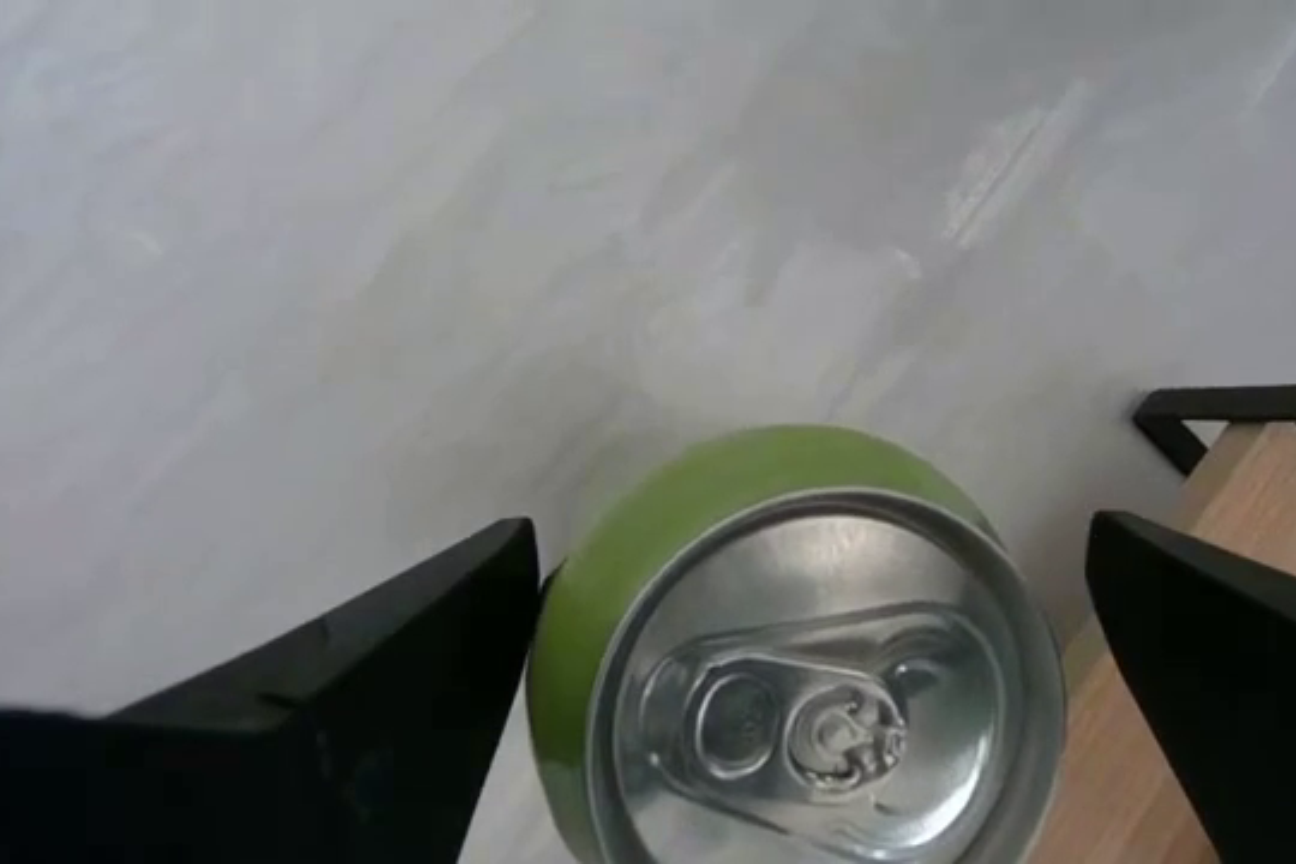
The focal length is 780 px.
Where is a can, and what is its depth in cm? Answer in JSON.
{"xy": [795, 680], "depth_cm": 8.6}
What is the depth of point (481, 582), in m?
0.09
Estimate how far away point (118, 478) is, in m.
0.18
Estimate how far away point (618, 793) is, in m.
0.08
